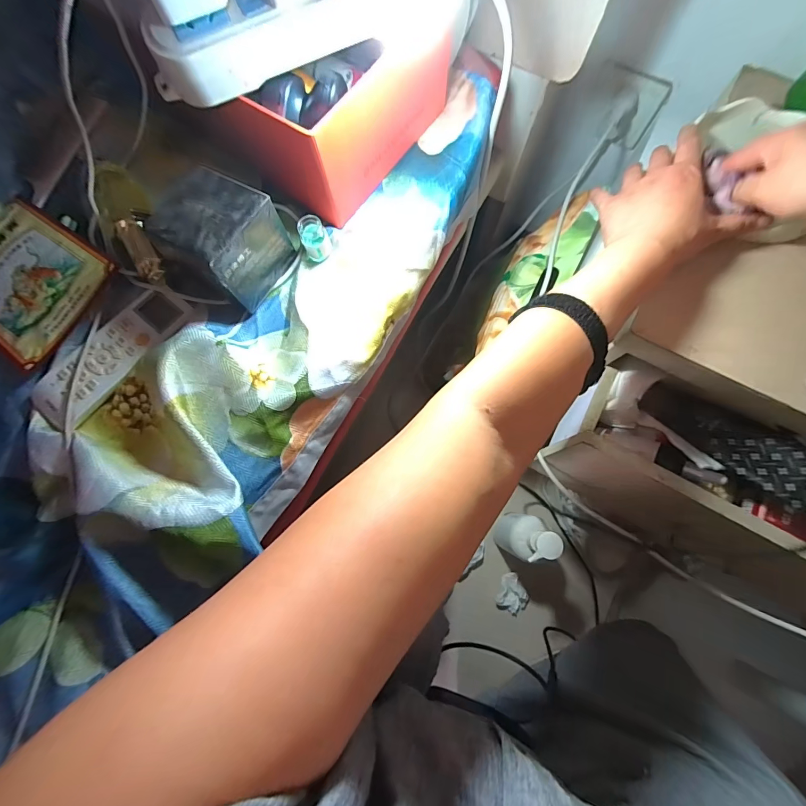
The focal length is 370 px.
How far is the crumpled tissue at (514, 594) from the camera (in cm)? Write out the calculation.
Opposite edges: (512, 572), (512, 615)
Actual size across the view ~ 8.1 cm
Size in pixels = 615 - 572 = 43 px
Distance = focal length * actual size / size in pixels = 370 * 8.1 / 43 = 69.7 cm
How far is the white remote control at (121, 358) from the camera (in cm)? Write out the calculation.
Opposite edges: (43, 417), (172, 293)
Actual size across the view ~ 14.0 cm
Size in pixels = sqrt((172 - 43)**2 + (417 - 293)**2) = 179 px
Distance = focal length * actual size / size in pixels = 370 * 14.0 / 179 = 28.9 cm
